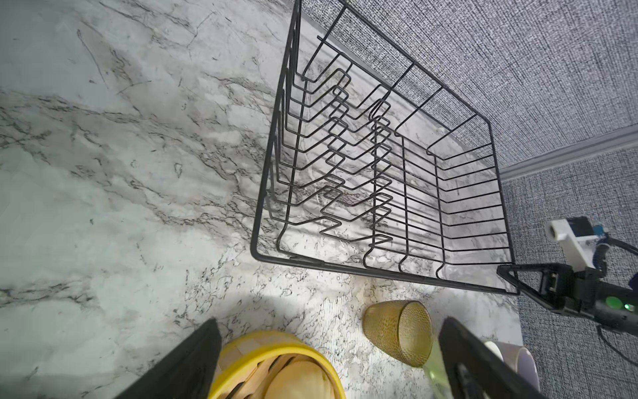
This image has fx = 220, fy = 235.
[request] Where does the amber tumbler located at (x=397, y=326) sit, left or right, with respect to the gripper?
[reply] Right.
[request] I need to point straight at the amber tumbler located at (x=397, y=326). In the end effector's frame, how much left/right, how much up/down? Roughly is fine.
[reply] 0.09 m to the right; 0.16 m down.
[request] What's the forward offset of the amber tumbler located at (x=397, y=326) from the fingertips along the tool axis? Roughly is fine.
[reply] Around 0.12 m.
